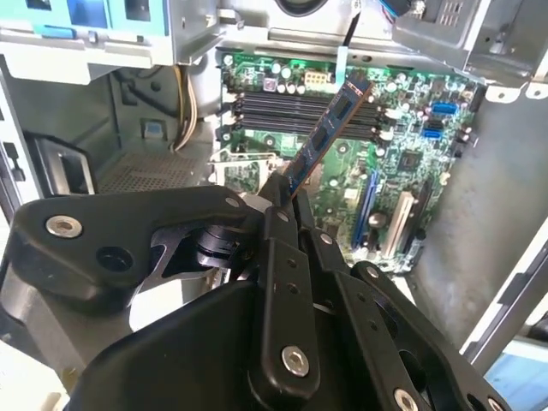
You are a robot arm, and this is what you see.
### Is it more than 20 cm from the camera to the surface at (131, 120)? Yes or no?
Yes.

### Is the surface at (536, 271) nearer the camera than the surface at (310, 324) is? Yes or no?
No.

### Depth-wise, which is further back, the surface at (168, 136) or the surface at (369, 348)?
the surface at (168, 136)

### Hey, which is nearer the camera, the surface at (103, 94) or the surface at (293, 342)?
the surface at (293, 342)

